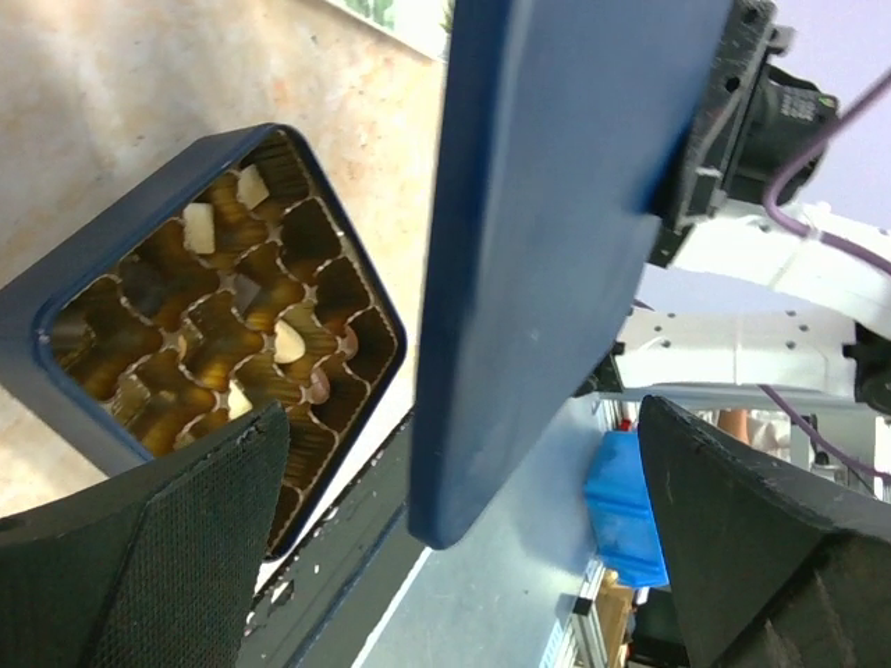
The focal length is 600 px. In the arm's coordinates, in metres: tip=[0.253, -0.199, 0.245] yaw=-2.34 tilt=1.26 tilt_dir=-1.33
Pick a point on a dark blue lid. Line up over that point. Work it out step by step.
Dark blue lid: pixel (578, 75)
Where the gripper would land: (87, 394)
Gap right in the image ≈ -0.004 m
Gap up in the image ≈ 0.076 m
Image right, in the arm's axes = (cos(yaw), sin(yaw)) = (cos(-2.34), sin(-2.34)) = (-0.696, -0.718)
Image up, in the arm's axes = (-sin(yaw), cos(yaw)) = (0.718, -0.696)
Move = gap right × image right + gap up × image up = -0.004 × (-0.696, -0.718) + 0.076 × (0.718, -0.696) = (0.057, -0.050) m
New position = tip + move = (0.253, -0.199) + (0.057, -0.050) = (0.310, -0.249) m
Distance to move = √(0.057² + (-0.050)²) = 0.076 m
Already lined up (within 0.02 m)? 0.076 ≥ 0.02, so no
